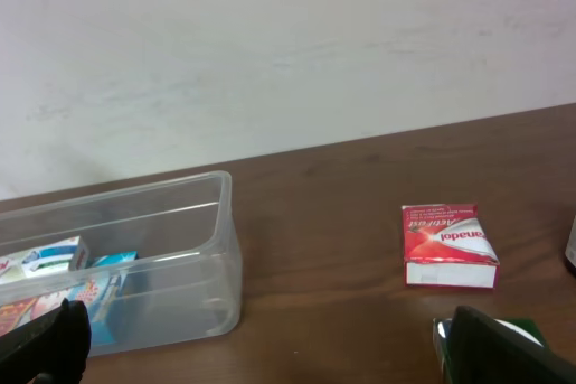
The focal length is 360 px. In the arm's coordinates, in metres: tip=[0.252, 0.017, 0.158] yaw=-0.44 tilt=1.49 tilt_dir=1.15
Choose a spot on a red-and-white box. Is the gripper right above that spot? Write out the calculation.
Red-and-white box: at (449, 255)
Where the gripper would land: below the image
Gap right in the image ≈ 0.116 m
Gap up in the image ≈ 0.171 m
Image right, in the arm's axes = (cos(yaw), sin(yaw)) = (cos(-0.44), sin(-0.44)) = (0.905, -0.426)
Image up, in the arm's axes = (-sin(yaw), cos(yaw)) = (0.426, 0.905)
Move = gap right * image right + gap up * image up = 0.116 * (0.905, -0.426) + 0.171 * (0.426, 0.905) = (0.178, 0.105) m
Goal = tip + move = (0.252, 0.017) + (0.178, 0.105) = (0.430, 0.122) m
Distance to move = sqrt(0.178^2 + 0.105^2) = 0.207 m
Lined up (within 0.02 m)? 0.207 >= 0.02, so no
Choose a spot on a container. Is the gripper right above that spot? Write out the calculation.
Container: at (166, 218)
Where the gripper would land: below the image
Gap right in the image ≈ -0.134 m
Gap up in the image ≈ 0.251 m
Image right, in the arm's axes = (cos(yaw), sin(yaw)) = (cos(-0.44), sin(-0.44)) = (0.905, -0.426)
Image up, in the arm's axes = (-sin(yaw), cos(yaw)) = (0.426, 0.905)
Move = gap right * image right + gap up * image up = -0.134 * (0.905, -0.426) + 0.251 * (0.426, 0.905) = (-0.014, 0.284) m
Goal = tip + move = (0.252, 0.017) + (-0.014, 0.284) = (0.238, 0.301) m
Distance to move = sqrt((-0.014)^2 + 0.284^2) = 0.284 m
Lined up (within 0.02 m)? 0.284 >= 0.02, so no
